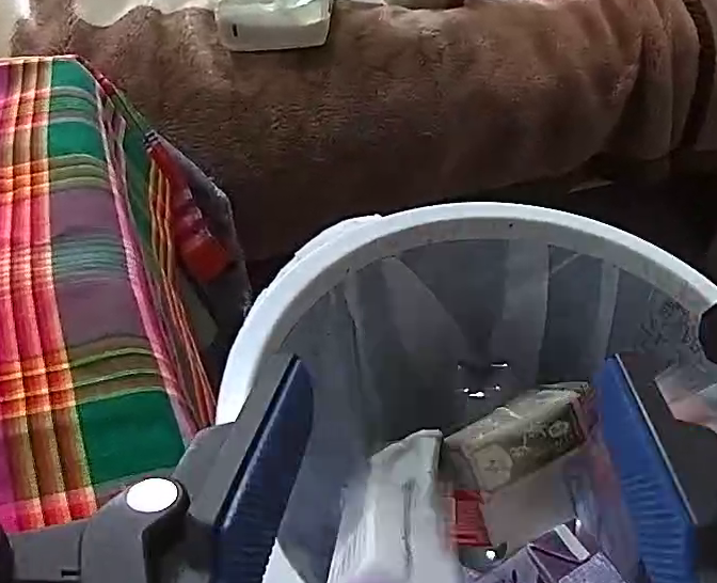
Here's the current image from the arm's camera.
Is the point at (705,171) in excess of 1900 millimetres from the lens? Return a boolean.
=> False
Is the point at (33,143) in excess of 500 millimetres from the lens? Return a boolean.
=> False
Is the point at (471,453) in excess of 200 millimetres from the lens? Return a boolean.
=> True
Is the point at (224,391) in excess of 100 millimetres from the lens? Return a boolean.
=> True
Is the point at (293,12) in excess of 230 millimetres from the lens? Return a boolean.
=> True
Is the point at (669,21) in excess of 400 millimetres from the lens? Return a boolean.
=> True
